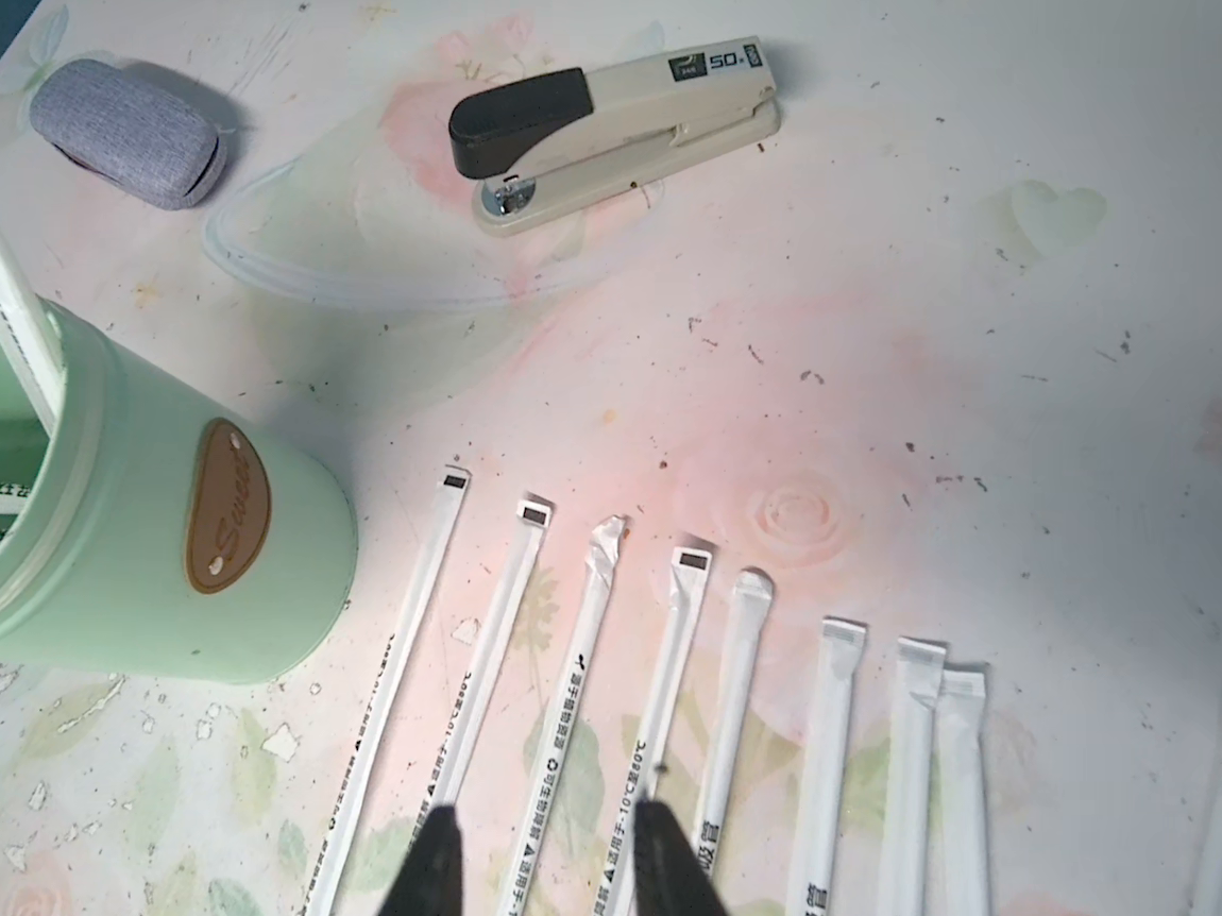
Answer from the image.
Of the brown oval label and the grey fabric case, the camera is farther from the grey fabric case.
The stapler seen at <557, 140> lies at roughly 32.7 cm from the camera.
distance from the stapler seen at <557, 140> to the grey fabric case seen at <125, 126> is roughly 28.5 cm
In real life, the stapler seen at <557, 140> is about 14.5 cm long.
